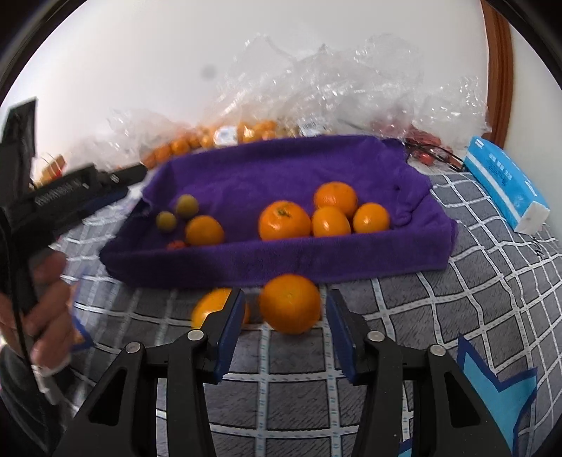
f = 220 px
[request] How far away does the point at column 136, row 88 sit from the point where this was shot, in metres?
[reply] 0.354
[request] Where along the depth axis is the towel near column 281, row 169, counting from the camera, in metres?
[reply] 0.286
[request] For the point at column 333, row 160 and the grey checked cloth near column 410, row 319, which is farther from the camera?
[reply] point at column 333, row 160
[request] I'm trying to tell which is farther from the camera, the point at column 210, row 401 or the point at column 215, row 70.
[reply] point at column 215, row 70
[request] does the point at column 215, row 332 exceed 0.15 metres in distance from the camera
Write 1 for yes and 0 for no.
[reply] 0
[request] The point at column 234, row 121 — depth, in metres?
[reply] 0.364
